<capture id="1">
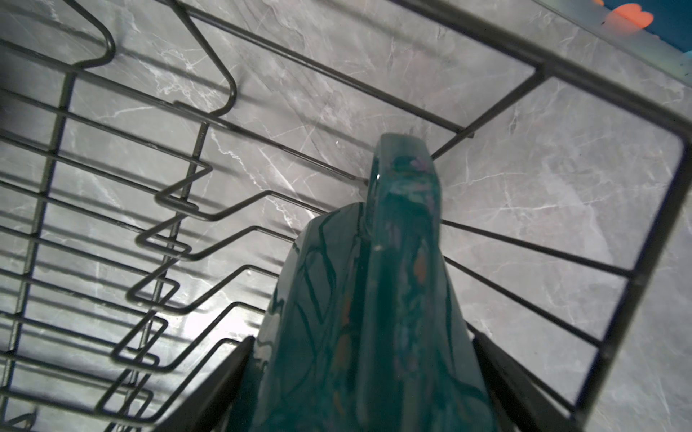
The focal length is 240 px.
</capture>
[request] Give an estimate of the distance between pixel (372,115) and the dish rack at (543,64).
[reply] Roughly 11.9 centimetres.
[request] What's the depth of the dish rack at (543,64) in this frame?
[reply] Roughly 7.0 centimetres.
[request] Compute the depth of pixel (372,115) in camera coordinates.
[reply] Roughly 17.9 centimetres.
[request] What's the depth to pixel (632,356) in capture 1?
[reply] Roughly 22.1 centimetres.
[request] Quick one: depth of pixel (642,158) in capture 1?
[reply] Roughly 20.1 centimetres.
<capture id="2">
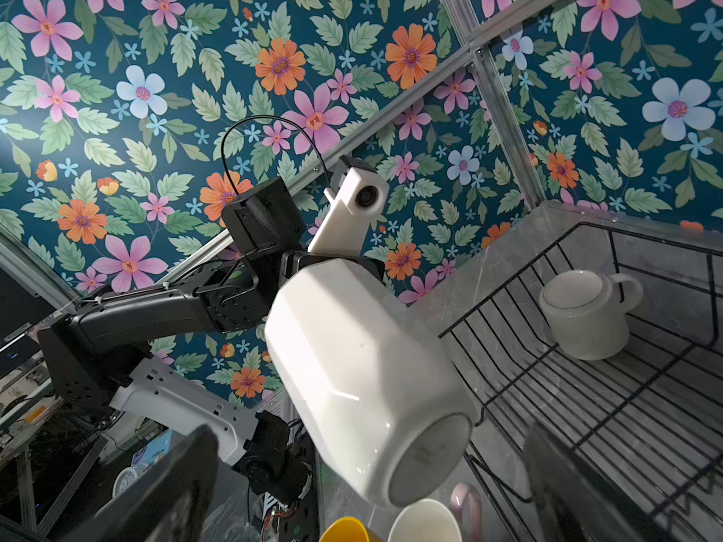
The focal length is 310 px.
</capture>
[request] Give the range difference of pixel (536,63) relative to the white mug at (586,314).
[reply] Roughly 20.2 centimetres.
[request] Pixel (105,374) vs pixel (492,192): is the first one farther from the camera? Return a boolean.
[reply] False
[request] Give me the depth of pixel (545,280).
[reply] Roughly 59.2 centimetres.
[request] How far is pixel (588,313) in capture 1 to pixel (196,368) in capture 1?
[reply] Roughly 32.4 centimetres.
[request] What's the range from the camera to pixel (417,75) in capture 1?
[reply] Roughly 17.9 centimetres.
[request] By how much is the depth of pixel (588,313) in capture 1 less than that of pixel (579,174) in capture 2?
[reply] 42.8 centimetres.
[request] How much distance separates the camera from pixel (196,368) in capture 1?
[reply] Roughly 18.0 centimetres.
